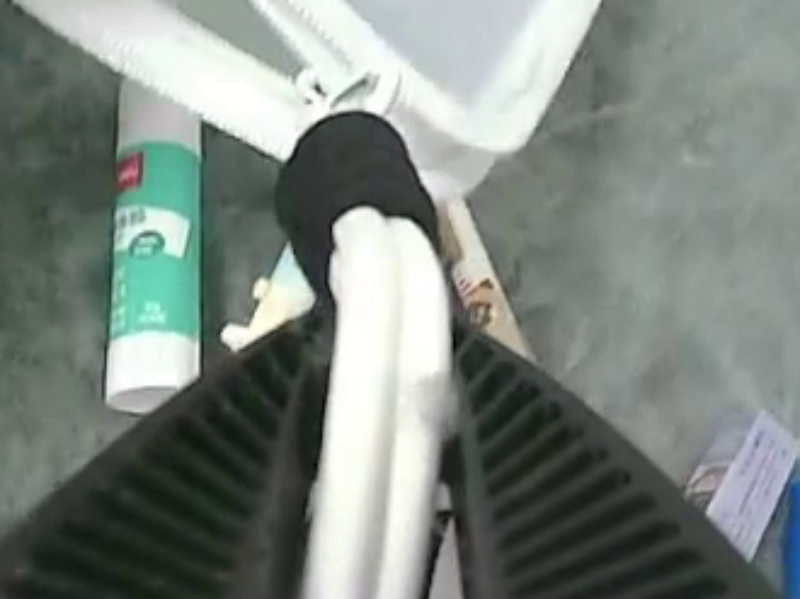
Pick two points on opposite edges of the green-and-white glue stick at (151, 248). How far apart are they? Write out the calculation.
True span ≈ 2.0 cm
Endpoints: (112, 246), (202, 251)
Apparent span = √((202 - 112)² + (251 - 246)²) = 90 px
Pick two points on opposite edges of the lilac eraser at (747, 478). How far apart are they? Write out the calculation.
True span ≈ 2.2 cm
Endpoints: (706, 451), (779, 499)
Apparent span = √((779 - 706)² + (499 - 451)²) = 87 px
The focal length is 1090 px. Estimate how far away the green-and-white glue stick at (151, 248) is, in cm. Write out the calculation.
Depth = focal length · true span / apparent span = 1090 · 2.0 / 90 = 24.2 cm
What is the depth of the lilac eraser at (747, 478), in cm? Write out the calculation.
Depth = focal length · true span / apparent span = 1090 · 2.2 / 87 = 27.6 cm
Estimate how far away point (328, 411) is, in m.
0.114
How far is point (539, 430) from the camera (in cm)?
10.7
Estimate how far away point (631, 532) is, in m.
0.092
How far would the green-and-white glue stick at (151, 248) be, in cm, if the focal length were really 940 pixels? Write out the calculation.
Depth = focal length · true span / apparent span = 940 · 2.0 / 90 = 20.9 cm
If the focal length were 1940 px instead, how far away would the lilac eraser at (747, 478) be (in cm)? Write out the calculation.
Depth = focal length · true span / apparent span = 1940 · 2.2 / 87 = 49.1 cm
